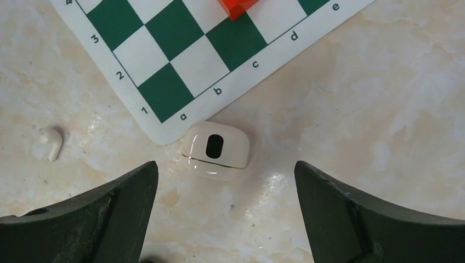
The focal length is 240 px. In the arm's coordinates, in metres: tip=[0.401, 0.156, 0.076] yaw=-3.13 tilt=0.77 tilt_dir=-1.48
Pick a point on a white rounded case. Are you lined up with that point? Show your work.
White rounded case: pixel (216, 150)
Spot straight below the gripper: (230, 155)
Gap right in the image ≈ -0.011 m
Gap up in the image ≈ 0.004 m
Image right, in the arm's axes = (cos(yaw), sin(yaw)) = (cos(-3.13), sin(-3.13)) = (-1.000, -0.012)
Image up, in the arm's axes = (-sin(yaw), cos(yaw)) = (0.012, -1.000)
Move = gap right × image right + gap up × image up = -0.011 × (-1.000, -0.012) + 0.004 × (0.012, -1.000) = (0.011, -0.004) m
Target = tip + move = (0.401, 0.156) + (0.011, -0.004) = (0.412, 0.152) m
Length of the move = √(0.011² + (-0.004)²) = 0.012 m
Lined up (within 0.02 m)? 0.012 < 0.02, so yes
